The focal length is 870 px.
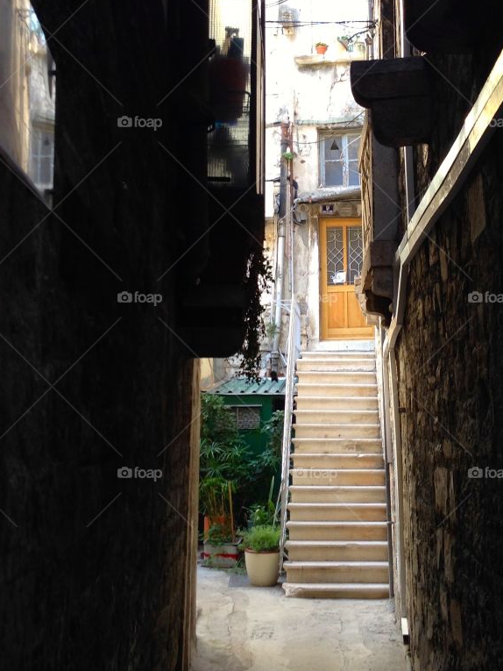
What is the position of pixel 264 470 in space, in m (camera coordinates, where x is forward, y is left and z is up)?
(12.19, -0.18, -1.83)

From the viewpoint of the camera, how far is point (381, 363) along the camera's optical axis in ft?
34.8

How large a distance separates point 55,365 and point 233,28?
12.7 feet

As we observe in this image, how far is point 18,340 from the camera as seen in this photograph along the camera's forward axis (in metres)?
1.85

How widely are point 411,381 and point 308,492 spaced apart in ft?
14.8

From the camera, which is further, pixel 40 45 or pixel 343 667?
pixel 343 667

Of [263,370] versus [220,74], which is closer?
[220,74]

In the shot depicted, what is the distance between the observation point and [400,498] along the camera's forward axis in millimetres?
7548

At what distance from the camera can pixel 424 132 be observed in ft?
14.4

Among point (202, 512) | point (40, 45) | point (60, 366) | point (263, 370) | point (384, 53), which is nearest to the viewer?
point (40, 45)

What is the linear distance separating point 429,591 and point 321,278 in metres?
11.1

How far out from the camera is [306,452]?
1066 centimetres

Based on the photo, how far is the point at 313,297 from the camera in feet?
51.4

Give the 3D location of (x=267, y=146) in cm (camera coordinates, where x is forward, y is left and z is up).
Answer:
(1621, -30, 355)

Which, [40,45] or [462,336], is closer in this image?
[40,45]

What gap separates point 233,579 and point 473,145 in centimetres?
796

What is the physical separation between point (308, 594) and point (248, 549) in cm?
92

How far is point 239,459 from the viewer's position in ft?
40.3

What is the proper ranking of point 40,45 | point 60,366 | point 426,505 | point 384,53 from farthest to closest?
point 384,53 > point 426,505 > point 60,366 > point 40,45

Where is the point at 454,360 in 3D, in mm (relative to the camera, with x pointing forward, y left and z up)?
(3852, -898, -112)

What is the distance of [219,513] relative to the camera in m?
11.5

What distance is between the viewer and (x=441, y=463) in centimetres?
431

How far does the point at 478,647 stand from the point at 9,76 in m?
2.72
